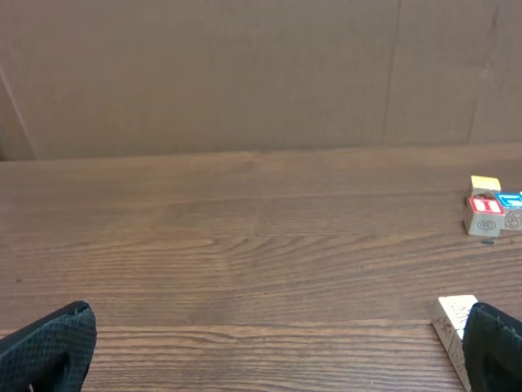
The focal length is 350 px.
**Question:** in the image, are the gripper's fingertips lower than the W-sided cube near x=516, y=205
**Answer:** yes

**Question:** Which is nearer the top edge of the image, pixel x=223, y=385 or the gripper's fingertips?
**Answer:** the gripper's fingertips

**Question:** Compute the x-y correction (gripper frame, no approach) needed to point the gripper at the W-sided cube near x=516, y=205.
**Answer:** 26.0 centimetres right / 10.2 centimetres down

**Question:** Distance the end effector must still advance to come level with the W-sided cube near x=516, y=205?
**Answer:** 26.6 centimetres

